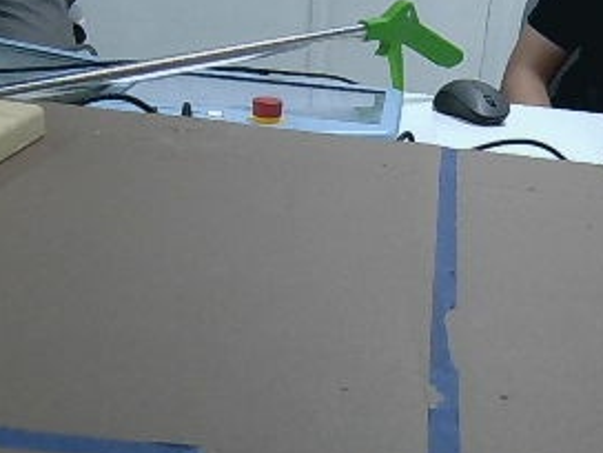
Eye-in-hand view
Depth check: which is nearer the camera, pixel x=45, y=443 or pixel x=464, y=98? Of the two, pixel x=45, y=443 and pixel x=464, y=98, the one nearest the camera is pixel x=45, y=443.
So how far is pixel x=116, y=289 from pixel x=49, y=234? The distance from pixel x=116, y=289 to pixel x=49, y=234 is 66 mm.
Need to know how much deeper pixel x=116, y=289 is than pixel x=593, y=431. Depth-wise, pixel x=116, y=289 exceeds pixel x=593, y=431 by 88 mm.
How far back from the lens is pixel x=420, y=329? Pixel x=420, y=329 has a depth from the camera of 397 mm.
